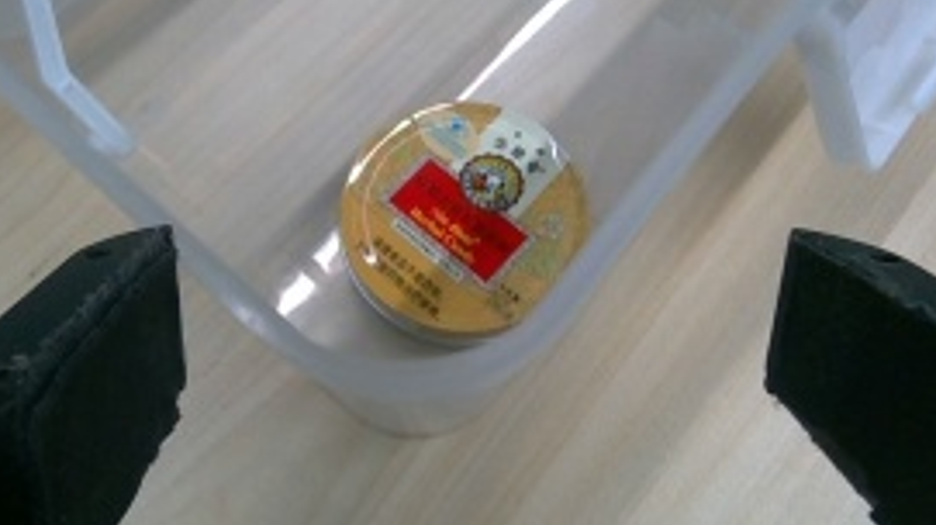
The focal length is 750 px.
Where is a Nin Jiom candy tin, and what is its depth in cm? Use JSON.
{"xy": [464, 212], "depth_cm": 21.0}
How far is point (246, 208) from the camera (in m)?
0.24
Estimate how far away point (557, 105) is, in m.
0.25
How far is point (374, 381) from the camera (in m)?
0.22
